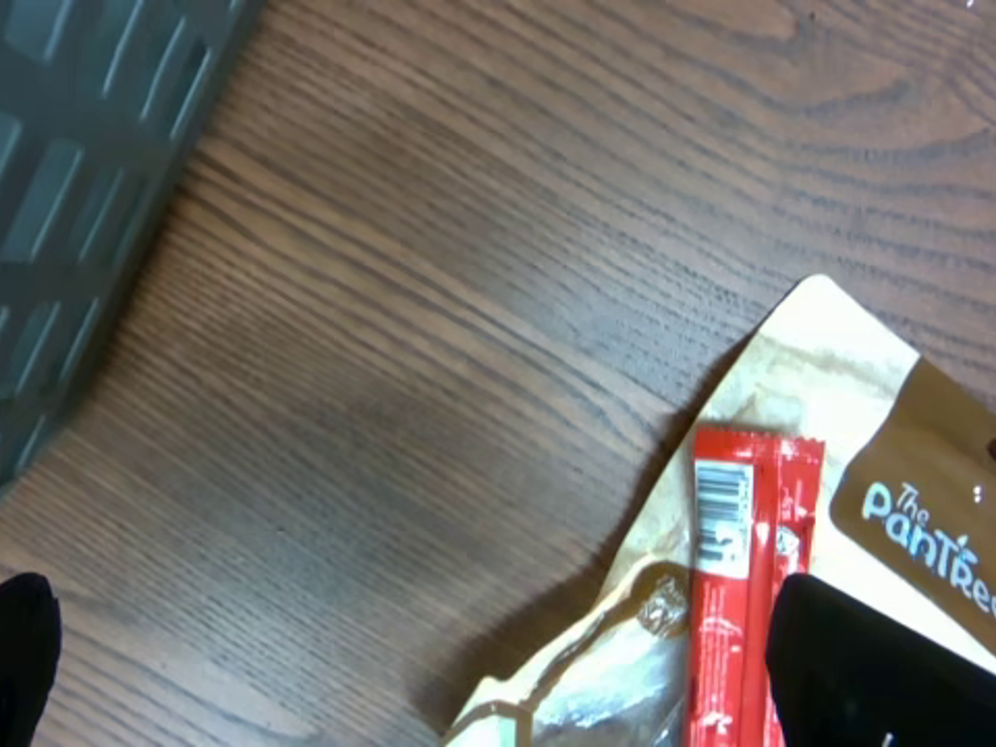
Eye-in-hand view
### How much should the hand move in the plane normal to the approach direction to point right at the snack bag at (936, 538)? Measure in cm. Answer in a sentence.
In the gripper's frame, pointing the fingers straight at the snack bag at (936, 538) calls for a shift of 15.8 centimetres to the right and 5.7 centimetres down.

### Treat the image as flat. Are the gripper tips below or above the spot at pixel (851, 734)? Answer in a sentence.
The gripper tips appear above the spot at pixel (851, 734) in the image.

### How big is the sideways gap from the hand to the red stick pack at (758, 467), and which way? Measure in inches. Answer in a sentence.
Lining my fingers up with the red stick pack at (758, 467) takes a sideways move of 4.0 inches to the right.

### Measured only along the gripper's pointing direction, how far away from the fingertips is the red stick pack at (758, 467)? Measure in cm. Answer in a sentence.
Along the tool axis, the red stick pack at (758, 467) sits beyond the tool tip by 9.1 centimetres.

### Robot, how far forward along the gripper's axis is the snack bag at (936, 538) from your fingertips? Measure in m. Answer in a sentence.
Only counting the approach direction, the snack bag at (936, 538) is forward of the fingertip plane by 0.085 metres.

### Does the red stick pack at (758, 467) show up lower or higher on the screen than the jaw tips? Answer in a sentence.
In the photo, the red stick pack at (758, 467) appears higher than the jaw tips.

